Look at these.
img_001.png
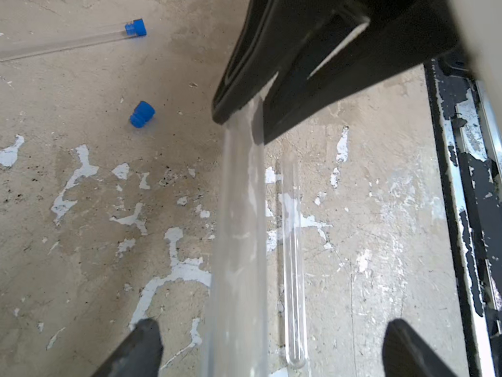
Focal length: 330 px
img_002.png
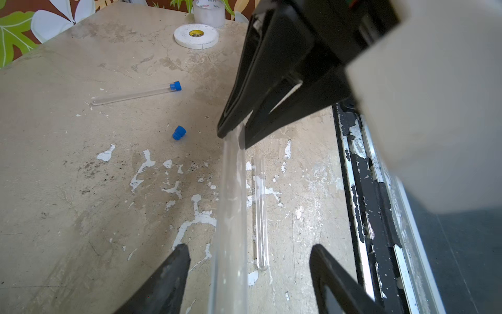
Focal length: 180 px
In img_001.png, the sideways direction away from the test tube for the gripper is right.
